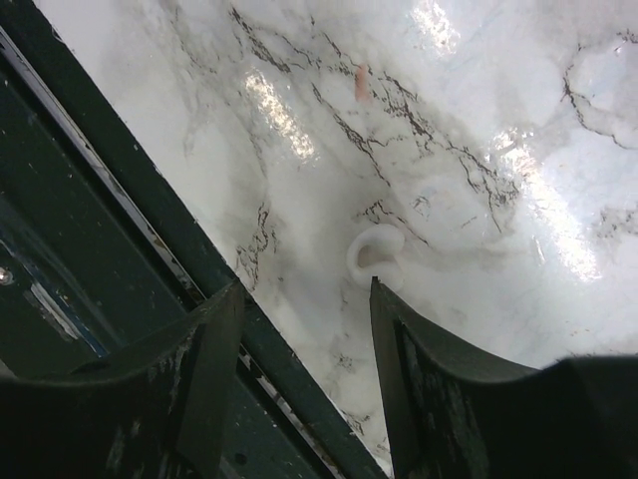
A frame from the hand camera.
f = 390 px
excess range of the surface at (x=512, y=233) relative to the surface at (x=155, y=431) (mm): 77
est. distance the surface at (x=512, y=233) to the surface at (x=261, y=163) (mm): 103
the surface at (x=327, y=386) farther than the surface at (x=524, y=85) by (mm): 55
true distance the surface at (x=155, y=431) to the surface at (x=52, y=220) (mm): 162
